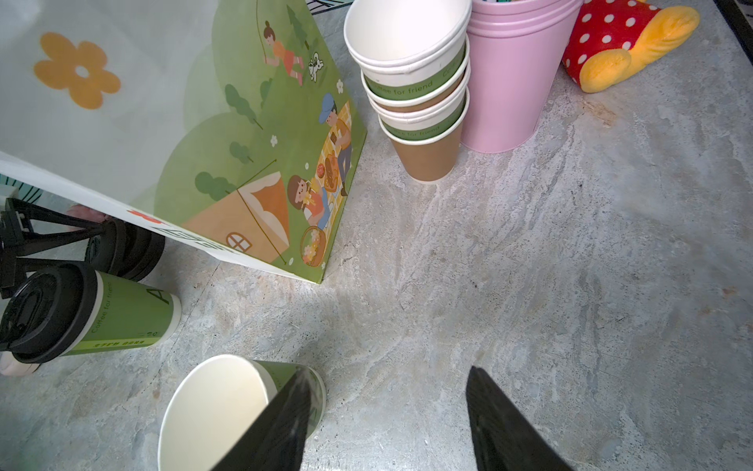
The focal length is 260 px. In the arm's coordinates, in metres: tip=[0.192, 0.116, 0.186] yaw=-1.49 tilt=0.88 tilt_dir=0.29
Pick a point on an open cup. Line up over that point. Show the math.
Open cup: at (212, 407)
Going straight down, the gripper lands at: (430, 360)
Error right in the image ≈ -0.155 m
Error up in the image ≈ -0.027 m
Image right, in the arm's axes = (cos(yaw), sin(yaw)) = (cos(-1.49), sin(-1.49)) = (0.081, -0.997)
Image up, in the arm's axes = (-sin(yaw), cos(yaw)) = (0.997, 0.081)
Move = error right * image right + error up * image up = -0.155 * (0.081, -0.997) + (-0.027) * (0.997, 0.081) = (-0.039, 0.152) m
New position = tip + move = (0.192, 0.116) + (-0.039, 0.152) = (0.153, 0.268) m
Length of the move = sqrt((-0.039)^2 + 0.152^2) = 0.157 m
Lined up already (within 0.02 m)? 0.157 >= 0.02, so no
